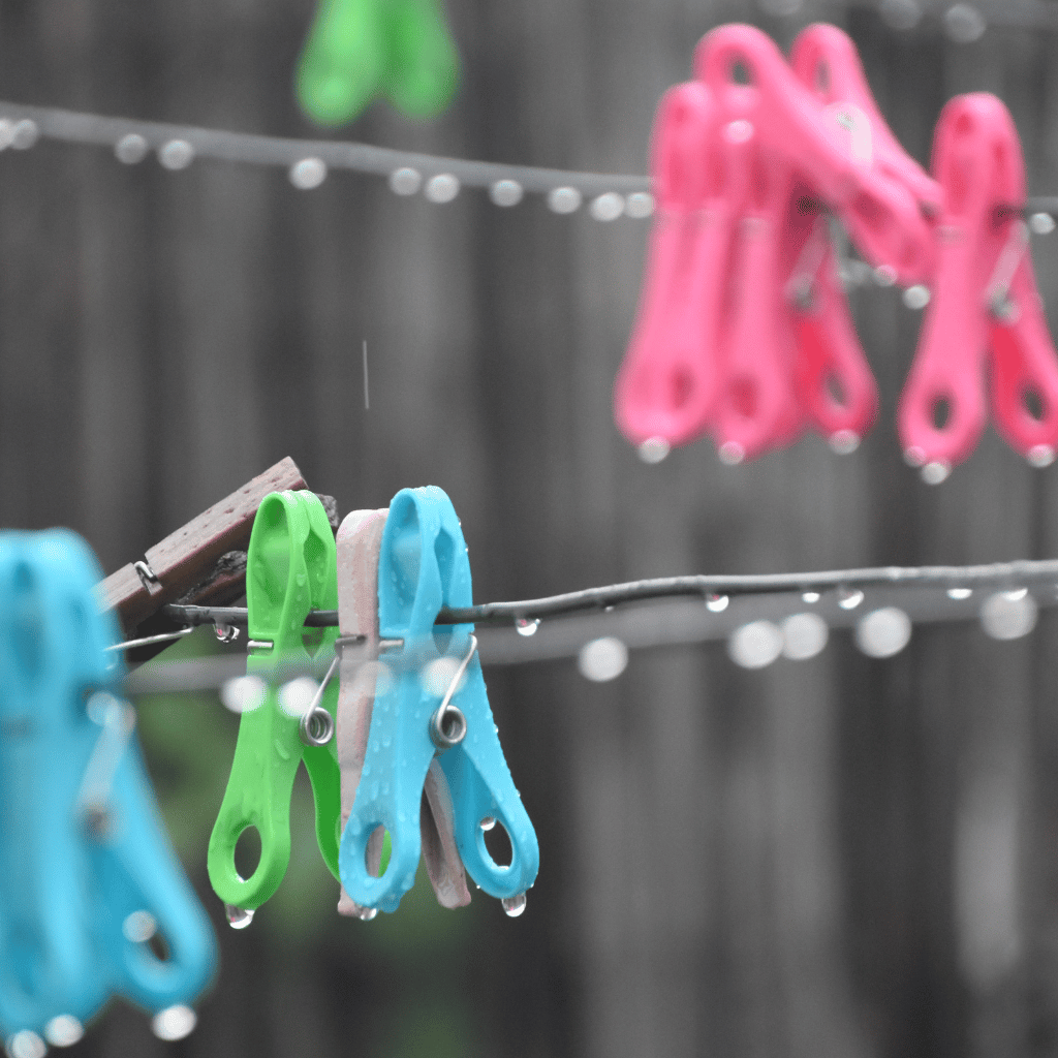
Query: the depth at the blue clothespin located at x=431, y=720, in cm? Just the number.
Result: 34.1
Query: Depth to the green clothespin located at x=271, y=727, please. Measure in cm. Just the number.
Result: 34.9
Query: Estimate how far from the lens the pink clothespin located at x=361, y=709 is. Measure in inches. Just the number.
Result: 13.7
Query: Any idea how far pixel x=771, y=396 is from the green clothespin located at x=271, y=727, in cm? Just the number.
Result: 12.3
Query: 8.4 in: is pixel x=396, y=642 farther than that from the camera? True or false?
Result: True.
